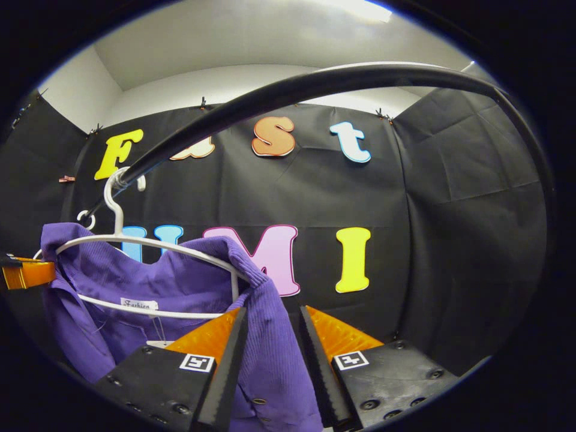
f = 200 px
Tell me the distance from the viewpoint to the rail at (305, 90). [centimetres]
7.6cm.

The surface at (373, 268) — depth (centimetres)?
75.8cm.

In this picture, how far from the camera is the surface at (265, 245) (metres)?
0.689m.

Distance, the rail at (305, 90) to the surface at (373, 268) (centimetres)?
84.1cm.

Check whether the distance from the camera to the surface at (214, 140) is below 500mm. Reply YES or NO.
NO.

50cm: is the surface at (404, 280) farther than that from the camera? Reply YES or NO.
YES.

